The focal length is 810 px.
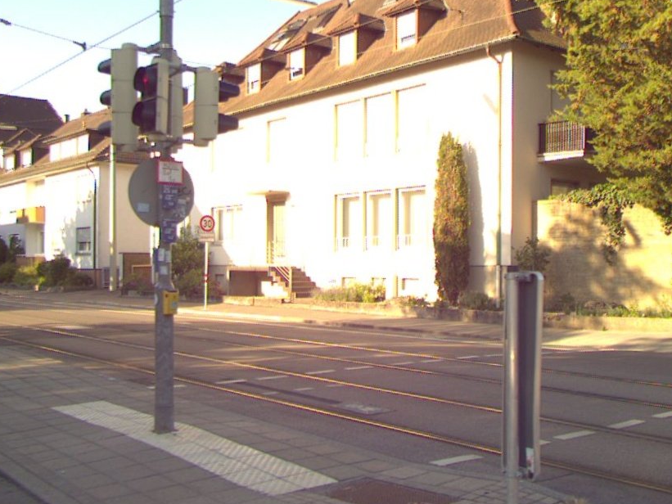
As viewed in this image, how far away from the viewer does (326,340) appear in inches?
604

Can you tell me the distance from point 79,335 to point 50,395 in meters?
7.86

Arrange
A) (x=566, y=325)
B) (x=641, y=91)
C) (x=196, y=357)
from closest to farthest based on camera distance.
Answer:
(x=196, y=357), (x=641, y=91), (x=566, y=325)

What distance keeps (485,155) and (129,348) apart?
43.5ft

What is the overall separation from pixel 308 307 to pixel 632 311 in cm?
1056

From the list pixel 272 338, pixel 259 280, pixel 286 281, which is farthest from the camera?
pixel 259 280

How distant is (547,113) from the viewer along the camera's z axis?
23.8 m

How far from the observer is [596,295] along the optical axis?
2064 cm

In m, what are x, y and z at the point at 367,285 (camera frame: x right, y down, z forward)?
(0.99, 1.06, 26.56)

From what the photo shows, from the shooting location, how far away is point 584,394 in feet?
29.4

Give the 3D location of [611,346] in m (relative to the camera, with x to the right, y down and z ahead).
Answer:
(5.05, 1.68, 15.15)

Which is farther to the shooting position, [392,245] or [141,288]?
[141,288]

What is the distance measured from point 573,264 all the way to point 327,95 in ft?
36.5

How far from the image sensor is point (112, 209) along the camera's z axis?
42.1 meters

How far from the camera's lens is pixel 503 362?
39.1ft

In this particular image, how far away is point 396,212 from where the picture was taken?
26.5 meters

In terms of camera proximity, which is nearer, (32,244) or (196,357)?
(196,357)

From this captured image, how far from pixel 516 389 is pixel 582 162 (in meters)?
17.1

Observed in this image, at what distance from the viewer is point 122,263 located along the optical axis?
139 feet

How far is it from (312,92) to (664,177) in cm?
1442

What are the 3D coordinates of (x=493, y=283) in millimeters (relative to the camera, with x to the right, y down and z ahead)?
(4512, 878, 23460)

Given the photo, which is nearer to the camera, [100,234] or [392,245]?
[392,245]

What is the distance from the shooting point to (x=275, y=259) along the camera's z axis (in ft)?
104
